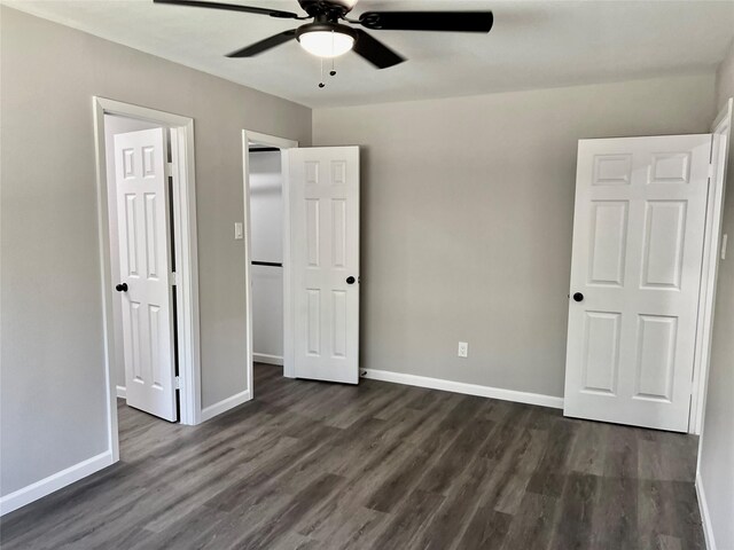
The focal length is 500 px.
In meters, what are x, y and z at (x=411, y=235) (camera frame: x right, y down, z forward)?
(0.39, -0.35, 4.38)

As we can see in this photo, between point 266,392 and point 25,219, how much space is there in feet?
7.74

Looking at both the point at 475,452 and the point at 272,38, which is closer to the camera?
the point at 272,38

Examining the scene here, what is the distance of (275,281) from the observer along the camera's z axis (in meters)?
4.97

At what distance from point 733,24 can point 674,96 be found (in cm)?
99

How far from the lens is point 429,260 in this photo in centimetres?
432

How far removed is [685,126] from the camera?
3.44 m

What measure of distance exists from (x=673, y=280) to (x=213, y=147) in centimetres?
335

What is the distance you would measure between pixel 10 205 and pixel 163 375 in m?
1.60

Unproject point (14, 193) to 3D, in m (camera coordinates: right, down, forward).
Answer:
(-1.70, -0.40, 2.41)

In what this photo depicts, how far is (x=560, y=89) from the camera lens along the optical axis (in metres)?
3.75

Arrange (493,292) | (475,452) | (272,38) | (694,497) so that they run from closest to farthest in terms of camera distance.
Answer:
1. (272,38)
2. (694,497)
3. (475,452)
4. (493,292)

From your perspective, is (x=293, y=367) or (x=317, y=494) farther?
(x=293, y=367)

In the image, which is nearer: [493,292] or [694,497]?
[694,497]

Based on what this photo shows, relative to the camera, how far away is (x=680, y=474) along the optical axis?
2.93 m

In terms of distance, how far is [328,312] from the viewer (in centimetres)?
445

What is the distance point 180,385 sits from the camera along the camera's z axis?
3537mm

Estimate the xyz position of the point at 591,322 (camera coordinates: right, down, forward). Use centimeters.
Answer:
(164, 35, 364)

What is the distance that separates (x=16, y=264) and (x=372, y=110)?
3.01m

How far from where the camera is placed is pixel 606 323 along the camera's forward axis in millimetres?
3605

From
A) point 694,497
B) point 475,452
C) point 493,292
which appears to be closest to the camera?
point 694,497

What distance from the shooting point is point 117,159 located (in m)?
3.65

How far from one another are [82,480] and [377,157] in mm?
3237
